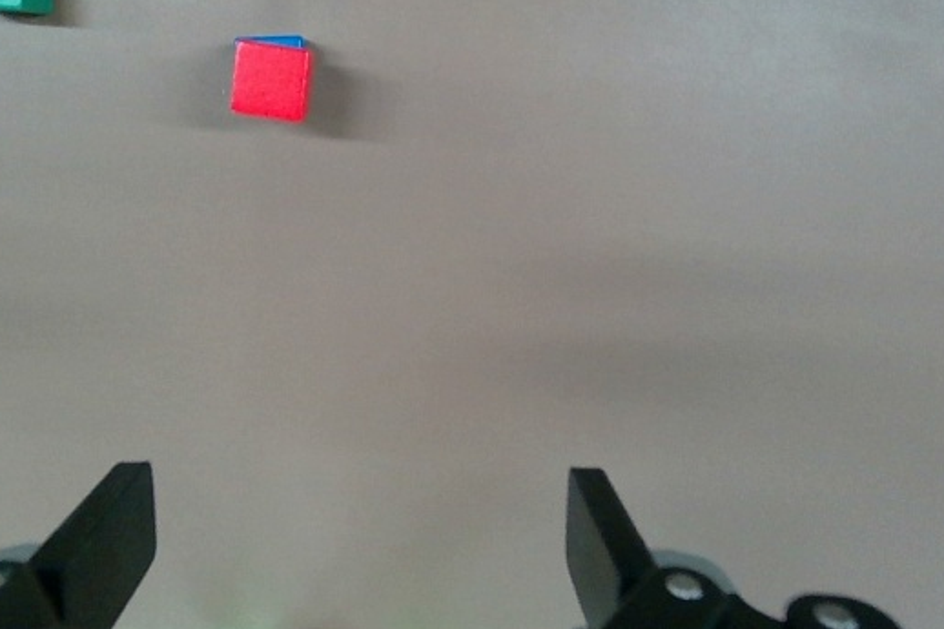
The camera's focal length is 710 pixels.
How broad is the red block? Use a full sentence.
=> The width across the red block works out to 5.2cm.
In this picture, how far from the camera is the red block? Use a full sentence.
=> The depth of the red block is 48.3cm.
